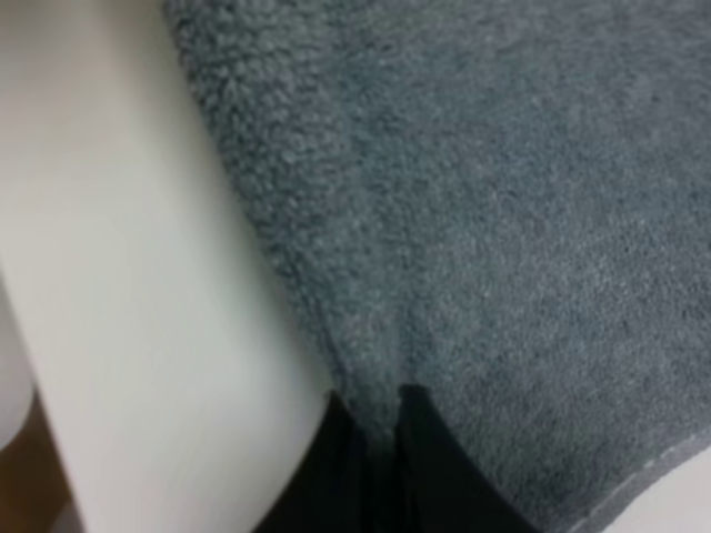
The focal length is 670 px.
How far is the spot at (29, 117) from where the picture was taken?
16.6cm
Estimate the camera's range to the spot at (217, 219).
17.2cm
Distance of the spot at (99, 199) from the lens?
17.1cm
For the log: distance between the spot at (148, 384) and the spot at (217, 219)?
5.0cm
Estimate the distance between the camera and the spot at (463, 71).
17.3cm
